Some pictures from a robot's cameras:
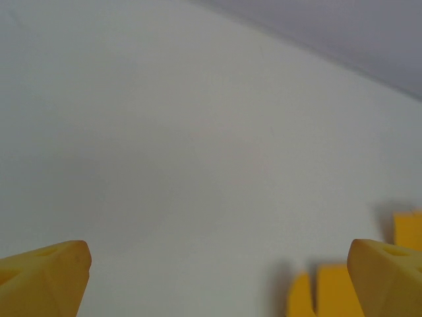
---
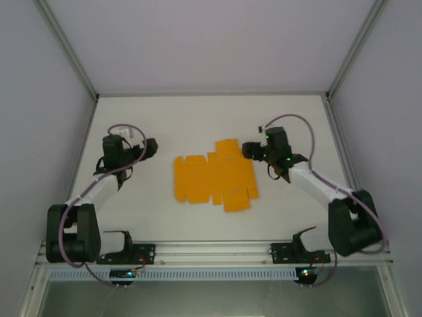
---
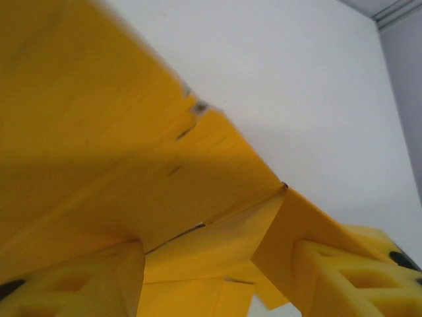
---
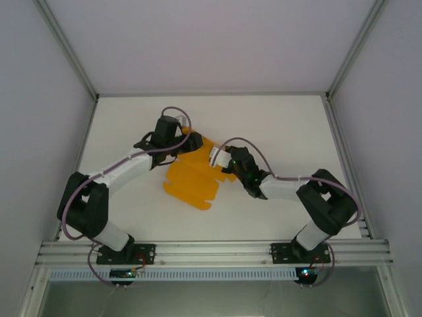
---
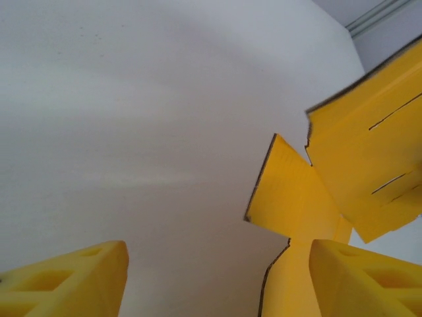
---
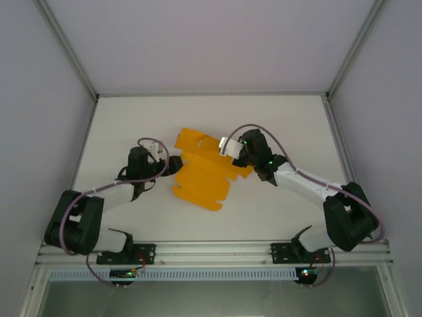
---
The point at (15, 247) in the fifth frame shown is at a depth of 118 mm.
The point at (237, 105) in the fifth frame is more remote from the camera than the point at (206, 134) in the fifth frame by 42 mm.
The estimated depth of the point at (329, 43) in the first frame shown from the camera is 466 mm.
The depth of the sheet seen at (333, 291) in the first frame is 241 mm.
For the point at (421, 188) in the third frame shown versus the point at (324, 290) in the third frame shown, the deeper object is the point at (421, 188) in the third frame shown.
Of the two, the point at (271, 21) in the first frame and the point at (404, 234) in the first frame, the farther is the point at (271, 21) in the first frame.
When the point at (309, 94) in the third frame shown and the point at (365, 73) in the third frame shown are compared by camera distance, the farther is the point at (365, 73) in the third frame shown.
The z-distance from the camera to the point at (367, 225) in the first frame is 312 mm.
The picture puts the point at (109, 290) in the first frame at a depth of 174 mm.
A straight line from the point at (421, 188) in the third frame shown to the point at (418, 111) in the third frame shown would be 174 mm long.
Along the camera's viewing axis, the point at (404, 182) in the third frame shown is 530 mm out.
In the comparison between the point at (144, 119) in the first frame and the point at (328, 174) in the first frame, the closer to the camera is the point at (144, 119) in the first frame.
